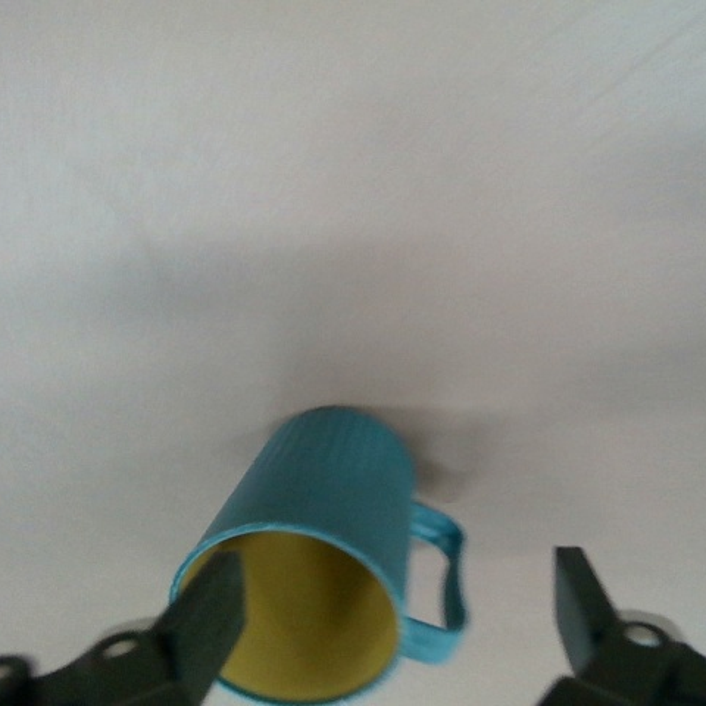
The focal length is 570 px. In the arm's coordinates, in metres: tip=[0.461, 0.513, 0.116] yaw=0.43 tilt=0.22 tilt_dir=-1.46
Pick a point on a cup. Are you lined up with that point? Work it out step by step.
Cup: pixel (321, 518)
Where the gripper would land: (428, 405)
Offset right in the picture ≈ -0.028 m
Offset up in the picture ≈ 0.000 m
Picture right, in the arm's axes = (cos(yaw), sin(yaw)) = (cos(0.43), sin(0.43)) = (0.909, 0.417)
Picture up, in the arm's axes = (-sin(yaw), cos(yaw)) = (-0.417, 0.909)
Move = offset right × picture right + offset up × picture up = -0.028 × (0.909, 0.417) + 0.000 × (-0.417, 0.909) = (-0.025, -0.012) m
Target = tip + move = (0.461, 0.513) + (-0.025, -0.012) = (0.436, 0.501) m
Length of the move = √((-0.025)² + (-0.012)²) = 0.028 m
Lined up (within 0.02 m)? 0.028 ≥ 0.02, so no
